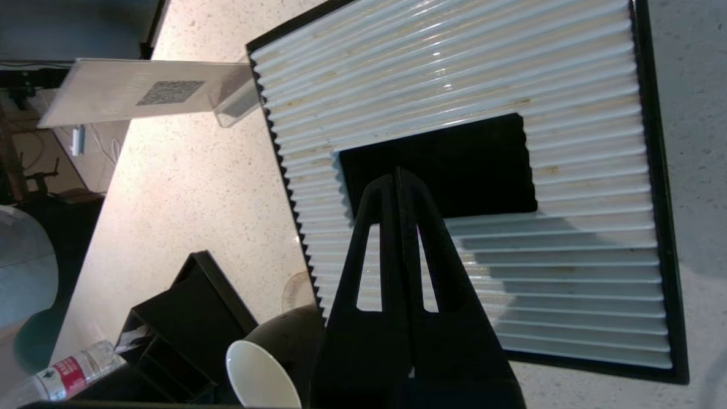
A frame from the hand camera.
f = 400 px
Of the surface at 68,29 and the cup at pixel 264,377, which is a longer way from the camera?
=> the surface at 68,29
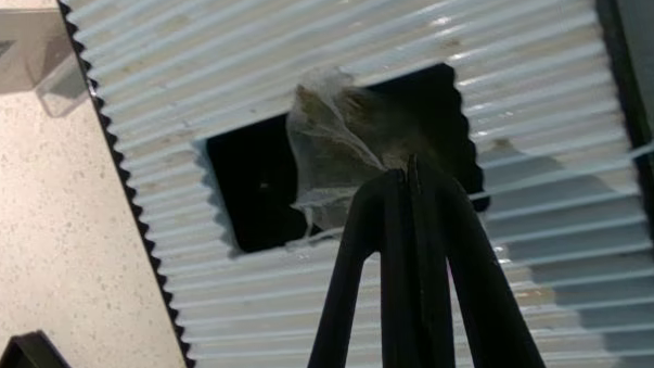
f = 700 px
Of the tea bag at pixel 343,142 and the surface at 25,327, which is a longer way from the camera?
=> the surface at 25,327
